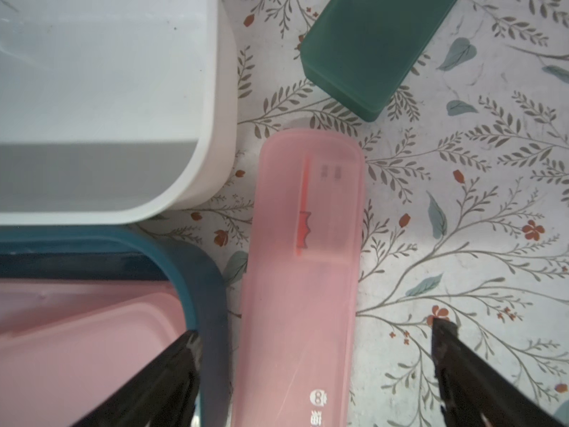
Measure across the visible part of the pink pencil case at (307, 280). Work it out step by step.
Real span ≈ 8.0 cm
Edges: (244, 276), (357, 284)
Span in the image = √((357 - 244)² + (284 - 276)²) = 113 px
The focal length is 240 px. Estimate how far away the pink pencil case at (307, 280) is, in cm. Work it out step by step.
Distance = focal length · real span / span in the image = 240 · 8.0 / 113 = 17.0 cm
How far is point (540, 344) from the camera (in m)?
0.169
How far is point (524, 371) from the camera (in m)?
0.169
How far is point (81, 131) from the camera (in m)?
0.188
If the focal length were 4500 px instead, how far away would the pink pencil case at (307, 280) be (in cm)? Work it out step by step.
Distance = focal length · real span / span in the image = 4500 · 8.0 / 113 = 318.6 cm
